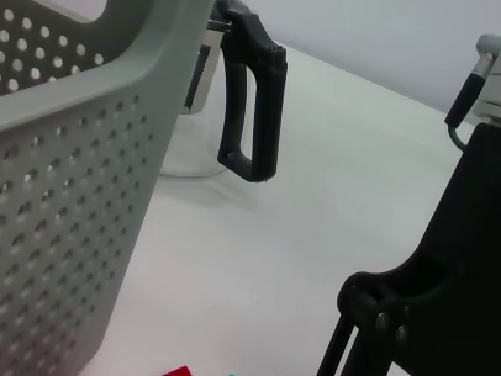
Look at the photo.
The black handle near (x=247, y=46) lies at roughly 47 cm from the camera.
